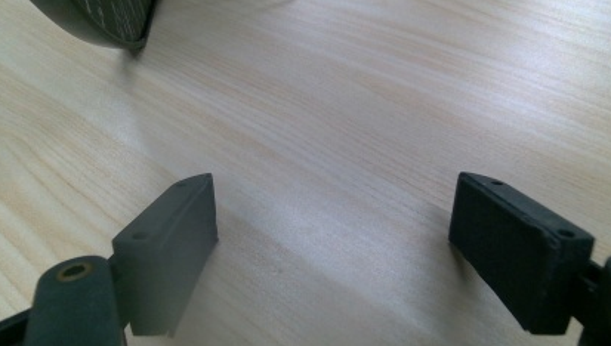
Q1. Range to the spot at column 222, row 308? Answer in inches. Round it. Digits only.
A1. 4

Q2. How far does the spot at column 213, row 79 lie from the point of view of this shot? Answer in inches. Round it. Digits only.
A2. 5

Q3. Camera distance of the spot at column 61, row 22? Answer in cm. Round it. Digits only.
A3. 11

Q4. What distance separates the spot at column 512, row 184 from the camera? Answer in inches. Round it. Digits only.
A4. 4

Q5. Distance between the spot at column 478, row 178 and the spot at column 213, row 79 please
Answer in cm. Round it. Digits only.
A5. 11

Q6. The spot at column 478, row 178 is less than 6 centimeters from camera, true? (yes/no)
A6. No.

